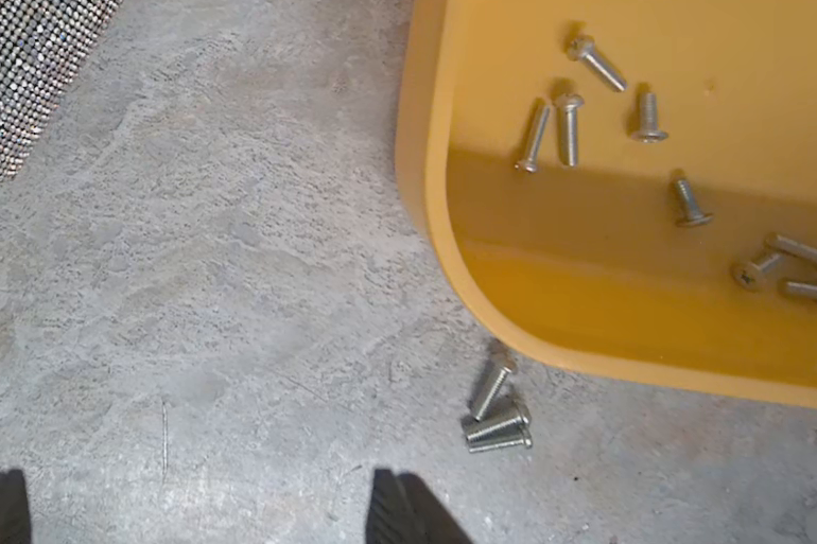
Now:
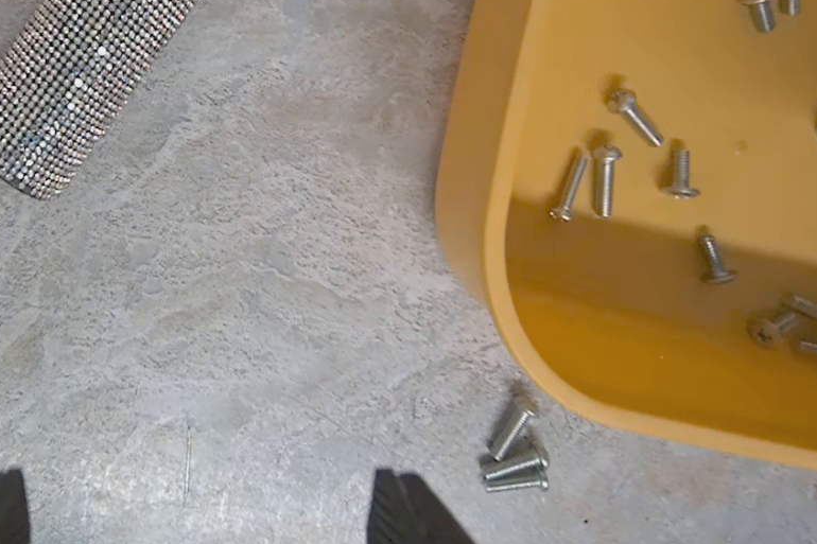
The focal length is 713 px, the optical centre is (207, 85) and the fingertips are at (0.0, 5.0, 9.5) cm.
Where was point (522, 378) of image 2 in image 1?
[493, 335]
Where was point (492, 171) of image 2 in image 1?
[429, 118]
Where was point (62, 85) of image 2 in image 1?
[3, 66]
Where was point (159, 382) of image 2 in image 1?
[131, 359]
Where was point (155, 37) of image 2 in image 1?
[94, 13]
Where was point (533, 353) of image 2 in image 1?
[490, 307]
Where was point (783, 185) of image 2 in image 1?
[757, 122]
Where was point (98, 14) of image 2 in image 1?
out of view
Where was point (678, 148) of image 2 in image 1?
[644, 92]
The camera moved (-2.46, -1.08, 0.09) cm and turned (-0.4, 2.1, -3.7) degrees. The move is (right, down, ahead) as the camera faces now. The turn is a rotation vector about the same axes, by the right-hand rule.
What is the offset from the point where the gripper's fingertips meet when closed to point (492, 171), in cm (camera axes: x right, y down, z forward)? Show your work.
Match in image 1: (429, 118)
Lens distortion: small
Corrected for the turn = (429, 118) rotated by (0.4, -2.1, 3.7) degrees = (398, 126)
Shift in x = 398 - 492 = -94 px
Pixels from centre = 398 - 207 = 191 px
Depth = (focal length * move right - pixels from centre * move ahead) / shift = (713 * (-2.46) - 191 * 0.09) / (-94) = (-1753.98 - 17.19) / (-94) = -1771.17 / (-94) = 18.8 cm
Right of the camera: about 7.5 cm
Down from the camera: about 2.1 cm
Offset = (right, down, depth) - fingertips = (7.5, 2.1, 18.8) - (0.0, 5.0, 9.5) = (7.5, -2.9, 9.3) cm
Between the fingers? no
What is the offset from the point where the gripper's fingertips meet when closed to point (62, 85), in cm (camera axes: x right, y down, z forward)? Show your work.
Match in image 1: (3, 66)
Lens distortion: small
Corrected for the turn = (3, 66) rotated by (0.4, -2.1, 3.7) degrees = (-24, 47)
Shift in x = -24 - 62 = -86 px
Pixels from centre = -24 - 207 = -231 px
Depth = (focal length * move right - pixels from centre * move ahead) / shift = (713 * (-2.46) - (-231) * 0.09) / (-86) = (-1753.98 - (-20.79)) / (-86) = -1733.19 / (-86) = 20.2 cm
Right of the camera = (x - centre x) * depth / focal length = (62 - 207) * 20.2 / 713 = -4.1 cm
Down from the camera = (y - centre y) * depth / focal length = (85 - 85) * 20.2 / 713 = 0.0 cm
Offset = (right, down, depth) - fingertips = (-4.1, 0.0, 20.2) - (0.0, 5.0, 9.5) = (-4.1, -5.0, 10.7) cm
Between the fingers? no
